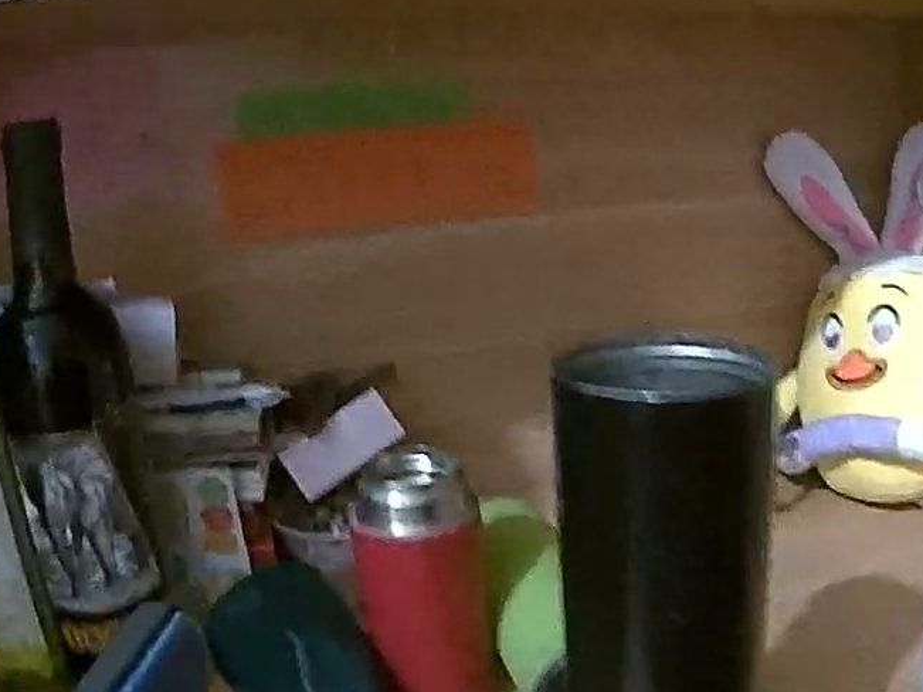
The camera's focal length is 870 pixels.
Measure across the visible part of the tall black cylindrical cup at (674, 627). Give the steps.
Real span ≈ 5.8 cm
Edge pixels: (566, 627), (764, 627)
Apparent span = 764 − 566 = 198 px
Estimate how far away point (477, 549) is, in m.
0.389
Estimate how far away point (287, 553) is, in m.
0.492
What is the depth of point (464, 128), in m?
0.554
